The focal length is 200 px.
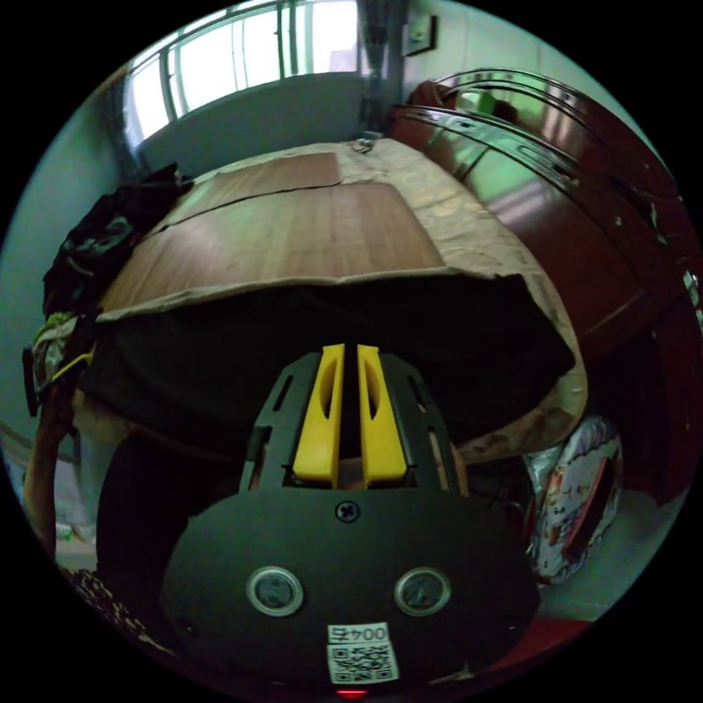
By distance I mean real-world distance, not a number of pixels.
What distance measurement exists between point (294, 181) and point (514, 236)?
0.729 meters

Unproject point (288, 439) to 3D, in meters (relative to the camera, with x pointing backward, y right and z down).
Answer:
(-0.067, -0.024, 0.029)

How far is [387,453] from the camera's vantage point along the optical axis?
6.5cm

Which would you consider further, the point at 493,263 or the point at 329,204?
the point at 329,204

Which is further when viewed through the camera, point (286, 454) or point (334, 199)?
point (334, 199)

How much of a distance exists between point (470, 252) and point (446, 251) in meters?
0.051

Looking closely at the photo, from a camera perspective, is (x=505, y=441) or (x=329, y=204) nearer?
(x=505, y=441)

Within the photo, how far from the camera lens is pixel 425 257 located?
1.185 feet

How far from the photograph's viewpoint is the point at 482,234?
343 millimetres

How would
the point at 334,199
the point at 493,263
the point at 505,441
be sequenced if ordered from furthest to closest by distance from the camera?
the point at 334,199, the point at 493,263, the point at 505,441

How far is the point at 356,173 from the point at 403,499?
903 millimetres

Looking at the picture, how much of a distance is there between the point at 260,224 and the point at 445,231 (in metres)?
0.460

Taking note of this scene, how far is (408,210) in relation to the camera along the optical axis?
448 millimetres

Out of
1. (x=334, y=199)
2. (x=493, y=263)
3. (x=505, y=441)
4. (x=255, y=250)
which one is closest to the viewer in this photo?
(x=505, y=441)

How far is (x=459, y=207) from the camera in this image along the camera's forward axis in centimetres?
39.5

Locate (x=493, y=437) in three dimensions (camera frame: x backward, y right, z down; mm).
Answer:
(-244, 206, 119)

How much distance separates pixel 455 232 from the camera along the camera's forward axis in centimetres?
37.4

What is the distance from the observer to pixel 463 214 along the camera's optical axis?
1.254 feet

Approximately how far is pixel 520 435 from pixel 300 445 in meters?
0.346

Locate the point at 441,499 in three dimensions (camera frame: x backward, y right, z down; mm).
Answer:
(-45, 24, 39)

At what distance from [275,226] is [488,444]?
625 mm

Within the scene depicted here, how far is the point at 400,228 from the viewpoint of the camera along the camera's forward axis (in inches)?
15.98

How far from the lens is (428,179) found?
0.484m
